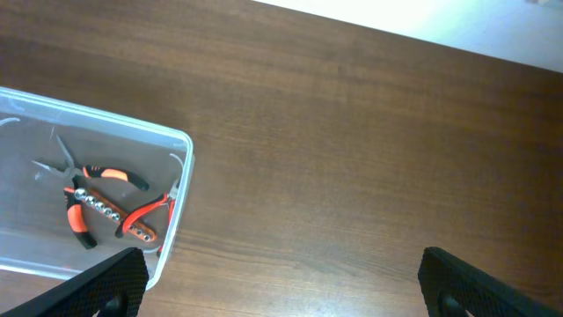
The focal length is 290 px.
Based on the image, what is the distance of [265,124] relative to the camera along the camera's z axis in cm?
45.9

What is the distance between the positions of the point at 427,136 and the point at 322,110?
193mm

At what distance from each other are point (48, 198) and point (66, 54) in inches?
8.57

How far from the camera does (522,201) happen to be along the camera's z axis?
1.658ft

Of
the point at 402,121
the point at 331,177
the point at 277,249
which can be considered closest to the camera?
the point at 277,249

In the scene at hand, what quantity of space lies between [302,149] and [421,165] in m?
0.211

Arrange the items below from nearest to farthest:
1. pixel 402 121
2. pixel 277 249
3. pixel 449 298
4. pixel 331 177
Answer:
pixel 449 298
pixel 277 249
pixel 331 177
pixel 402 121

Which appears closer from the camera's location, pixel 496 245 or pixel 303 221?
pixel 303 221

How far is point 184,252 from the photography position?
1.355ft

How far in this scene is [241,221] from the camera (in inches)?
16.96

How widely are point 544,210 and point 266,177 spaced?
19.90 inches

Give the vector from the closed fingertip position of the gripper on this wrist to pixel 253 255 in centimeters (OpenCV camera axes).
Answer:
(-3.7, 11.2, 33.1)

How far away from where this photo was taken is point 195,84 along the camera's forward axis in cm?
45.2

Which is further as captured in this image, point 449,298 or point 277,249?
point 277,249

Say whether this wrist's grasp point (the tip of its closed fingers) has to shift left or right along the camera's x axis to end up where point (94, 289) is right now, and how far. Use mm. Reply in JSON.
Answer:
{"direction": "left", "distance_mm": 46}

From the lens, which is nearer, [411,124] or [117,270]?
[117,270]

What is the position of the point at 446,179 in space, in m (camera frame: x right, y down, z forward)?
(0.290, 0.037, 0.491)

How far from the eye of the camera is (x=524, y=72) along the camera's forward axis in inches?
21.60

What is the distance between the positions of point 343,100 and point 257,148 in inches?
6.64

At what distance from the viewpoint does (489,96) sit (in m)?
0.529

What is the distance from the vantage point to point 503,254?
19.08 inches

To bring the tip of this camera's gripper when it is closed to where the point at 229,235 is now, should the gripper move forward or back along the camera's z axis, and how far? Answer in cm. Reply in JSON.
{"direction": "forward", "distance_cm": 33.1}

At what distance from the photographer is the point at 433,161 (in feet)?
1.614

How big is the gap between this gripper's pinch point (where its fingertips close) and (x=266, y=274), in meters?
0.358

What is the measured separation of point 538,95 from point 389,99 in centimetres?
31.3

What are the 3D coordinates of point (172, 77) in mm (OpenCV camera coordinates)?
(-167, -127, 449)

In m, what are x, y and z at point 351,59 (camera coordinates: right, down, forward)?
(0.127, -0.172, 0.499)
